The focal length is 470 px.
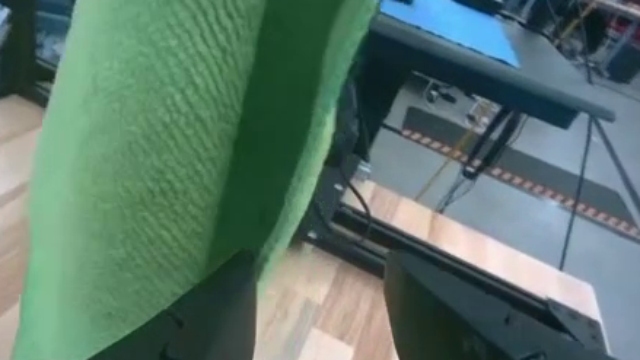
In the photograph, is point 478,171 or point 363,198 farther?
point 478,171

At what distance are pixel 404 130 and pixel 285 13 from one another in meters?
2.84

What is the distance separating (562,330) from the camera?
1.746ft

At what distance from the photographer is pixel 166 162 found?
10.8 centimetres

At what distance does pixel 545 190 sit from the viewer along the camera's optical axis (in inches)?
115.47

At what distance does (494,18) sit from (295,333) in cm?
103.4

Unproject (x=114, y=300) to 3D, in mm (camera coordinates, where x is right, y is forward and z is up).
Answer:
(-54, 118, -32)

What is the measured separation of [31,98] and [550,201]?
283.4cm

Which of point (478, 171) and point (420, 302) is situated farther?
point (478, 171)

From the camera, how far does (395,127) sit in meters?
2.87

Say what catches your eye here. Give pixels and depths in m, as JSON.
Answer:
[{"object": "fabric", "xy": [196, 126], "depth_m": 0.107}]

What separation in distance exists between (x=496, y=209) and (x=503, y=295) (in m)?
2.11

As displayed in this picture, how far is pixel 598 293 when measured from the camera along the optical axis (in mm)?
2319

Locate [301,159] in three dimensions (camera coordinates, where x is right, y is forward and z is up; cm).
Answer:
(-0.5, 11.9, 0.5)

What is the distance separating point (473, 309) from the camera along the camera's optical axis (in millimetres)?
76

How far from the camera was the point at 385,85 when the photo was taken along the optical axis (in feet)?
2.76

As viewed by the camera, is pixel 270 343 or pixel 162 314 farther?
pixel 270 343

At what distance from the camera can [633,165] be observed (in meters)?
3.94
